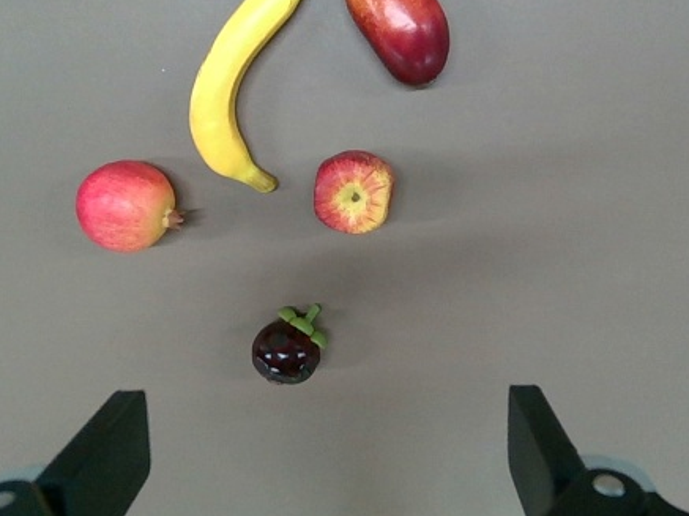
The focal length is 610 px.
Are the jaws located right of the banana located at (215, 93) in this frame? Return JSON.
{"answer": true}
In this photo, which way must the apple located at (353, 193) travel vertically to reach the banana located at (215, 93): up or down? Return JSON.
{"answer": "up"}
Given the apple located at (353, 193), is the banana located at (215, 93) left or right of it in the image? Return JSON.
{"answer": "left"}
